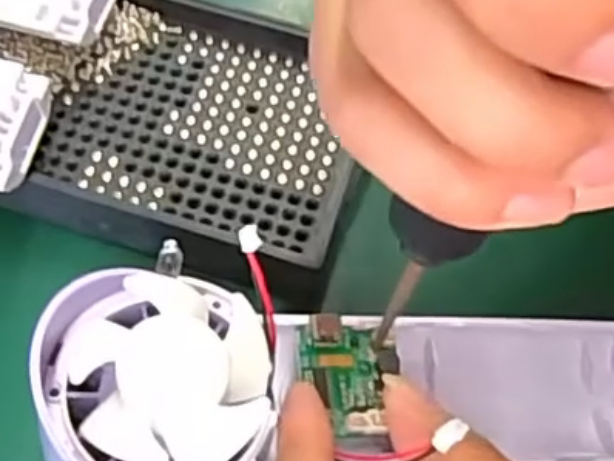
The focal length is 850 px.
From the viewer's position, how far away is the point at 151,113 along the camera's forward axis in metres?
0.28

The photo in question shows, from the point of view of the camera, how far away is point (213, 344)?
208mm

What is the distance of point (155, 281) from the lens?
0.702 feet

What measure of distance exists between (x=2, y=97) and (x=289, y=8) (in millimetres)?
123

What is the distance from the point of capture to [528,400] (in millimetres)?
255

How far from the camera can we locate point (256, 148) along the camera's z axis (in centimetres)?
27.9

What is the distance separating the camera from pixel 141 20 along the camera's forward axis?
0.982ft

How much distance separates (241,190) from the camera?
271mm

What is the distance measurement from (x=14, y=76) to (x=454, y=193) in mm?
160

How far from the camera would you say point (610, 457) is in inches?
9.33

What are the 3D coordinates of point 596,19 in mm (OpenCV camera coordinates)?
(38, -28, 117)

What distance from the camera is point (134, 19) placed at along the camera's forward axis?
299 millimetres

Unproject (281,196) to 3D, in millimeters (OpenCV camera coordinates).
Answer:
(-9, -11, 272)

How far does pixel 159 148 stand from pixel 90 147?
0.074ft

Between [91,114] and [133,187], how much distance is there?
0.03m

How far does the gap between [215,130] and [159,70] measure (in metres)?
0.03

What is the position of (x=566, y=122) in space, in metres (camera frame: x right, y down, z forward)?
(0.039, -0.016, 0.132)
